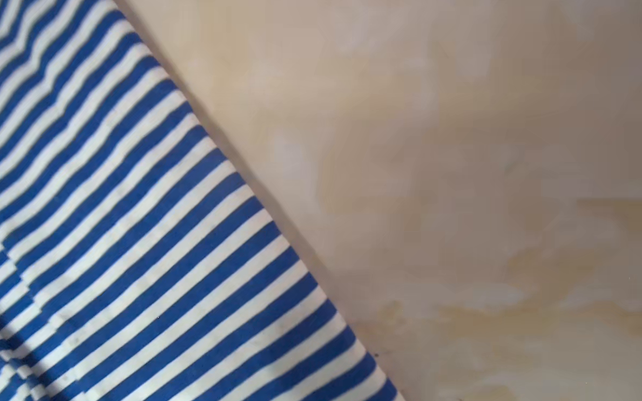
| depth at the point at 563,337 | 11.5 cm |
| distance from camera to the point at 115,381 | 11.8 cm |
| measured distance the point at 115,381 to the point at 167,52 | 11.2 cm |
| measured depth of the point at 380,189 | 11.7 cm |
